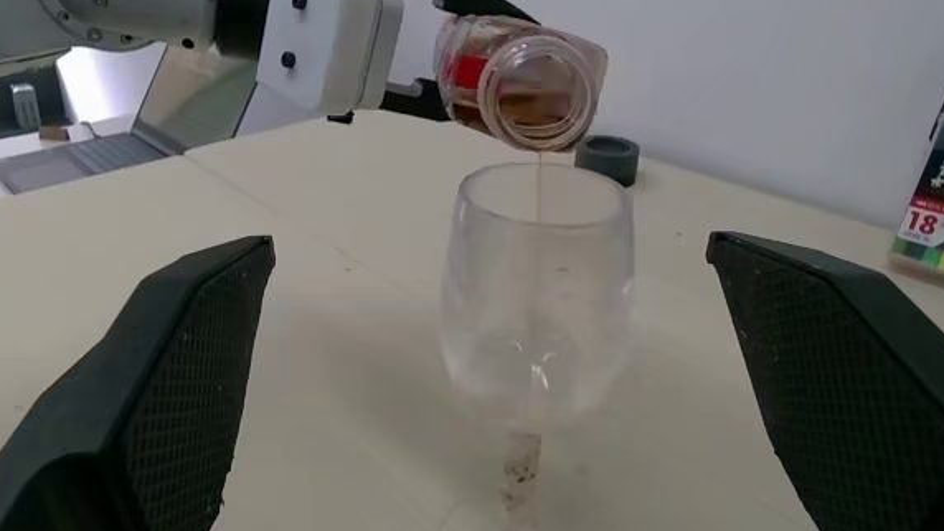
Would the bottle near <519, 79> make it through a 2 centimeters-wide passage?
Nope
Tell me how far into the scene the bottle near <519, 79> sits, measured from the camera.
22.2 centimeters
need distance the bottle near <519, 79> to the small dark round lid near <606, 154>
43.4 centimeters
